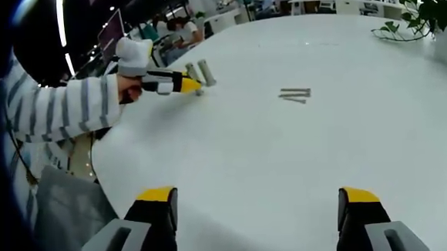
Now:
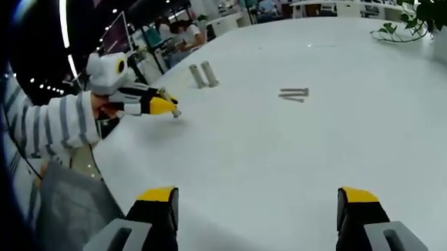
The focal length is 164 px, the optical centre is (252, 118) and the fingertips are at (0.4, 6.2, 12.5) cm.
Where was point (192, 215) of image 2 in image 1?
[192, 213]
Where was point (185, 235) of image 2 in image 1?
[185, 233]
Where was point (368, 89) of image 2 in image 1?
[371, 90]
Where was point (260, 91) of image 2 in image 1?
[259, 90]
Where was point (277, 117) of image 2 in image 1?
[278, 118]
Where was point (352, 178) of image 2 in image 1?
[354, 177]
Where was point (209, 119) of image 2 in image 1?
[207, 120]
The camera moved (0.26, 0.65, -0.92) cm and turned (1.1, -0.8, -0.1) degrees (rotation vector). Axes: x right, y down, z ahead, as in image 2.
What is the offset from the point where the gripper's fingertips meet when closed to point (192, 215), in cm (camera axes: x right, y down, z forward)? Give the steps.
Same point in image 1: (192, 213)
Lens distortion: too large to triangulate
Depth by eye ~ 15.8 cm
Right of the camera ~ -7.0 cm
Down from the camera ~ 11.4 cm
Offset = (right, down, depth) - fingertips = (-7.0, 11.4, 15.8) - (0.4, 6.2, 12.5) = (-7.4, 5.2, 3.3) cm
Is that point where the fingertips would close? no
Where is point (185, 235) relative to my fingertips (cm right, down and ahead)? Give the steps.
Same point in image 1: (185, 233)
Lens distortion: too large to triangulate
Depth by eye ~ 13.9 cm
Right of the camera ~ -7.6 cm
Down from the camera ~ 13.3 cm
Offset = (right, down, depth) - fingertips = (-7.6, 13.3, 13.9) - (0.4, 6.2, 12.5) = (-8.0, 7.1, 1.4) cm
Is that point where the fingertips would close? no
